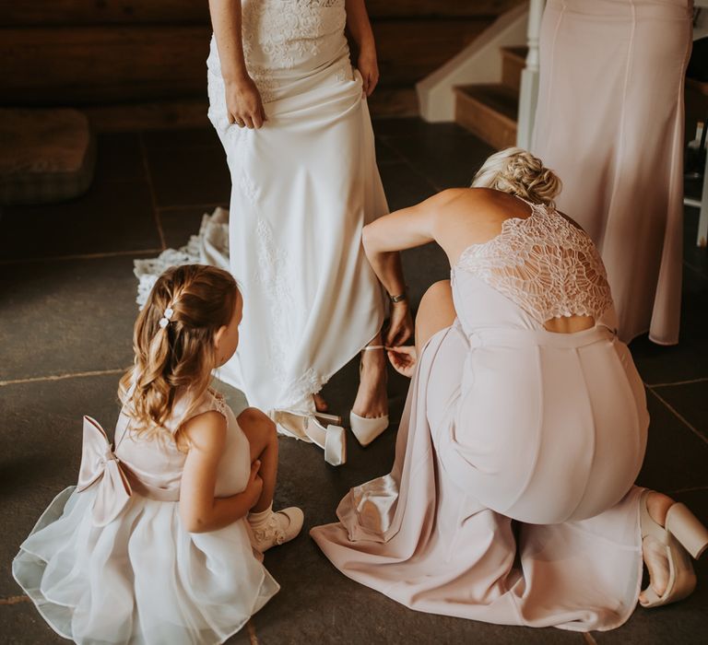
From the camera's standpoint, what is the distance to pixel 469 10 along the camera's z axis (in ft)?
16.3

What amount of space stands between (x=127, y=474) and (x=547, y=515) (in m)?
0.84

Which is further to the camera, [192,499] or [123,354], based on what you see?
[123,354]

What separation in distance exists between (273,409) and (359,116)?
2.72 ft

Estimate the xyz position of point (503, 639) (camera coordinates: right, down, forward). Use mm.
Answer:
(298, 632, 1720)

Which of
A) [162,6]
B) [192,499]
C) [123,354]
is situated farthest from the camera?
[162,6]

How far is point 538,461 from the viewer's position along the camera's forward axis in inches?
63.6

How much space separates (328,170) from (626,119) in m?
0.92

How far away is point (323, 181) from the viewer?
224 centimetres

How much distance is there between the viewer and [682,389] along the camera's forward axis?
2.60 meters

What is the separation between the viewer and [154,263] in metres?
3.40

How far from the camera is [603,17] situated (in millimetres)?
2500

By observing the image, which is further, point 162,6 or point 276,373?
point 162,6

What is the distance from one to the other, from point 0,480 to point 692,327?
2.21 metres

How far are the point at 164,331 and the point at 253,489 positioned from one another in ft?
1.41

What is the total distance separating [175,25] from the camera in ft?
15.3

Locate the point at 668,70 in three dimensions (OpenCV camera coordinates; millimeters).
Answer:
(891, -713, 2447)

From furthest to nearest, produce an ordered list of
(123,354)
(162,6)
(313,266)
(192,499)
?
(162,6) → (123,354) → (313,266) → (192,499)

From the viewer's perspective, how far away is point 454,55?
531 cm

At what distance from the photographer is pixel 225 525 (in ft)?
5.68

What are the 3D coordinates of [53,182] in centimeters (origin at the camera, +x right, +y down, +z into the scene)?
(-138, -64, 397)

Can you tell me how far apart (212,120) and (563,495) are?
1.33m

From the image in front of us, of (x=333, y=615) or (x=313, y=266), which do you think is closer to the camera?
(x=333, y=615)
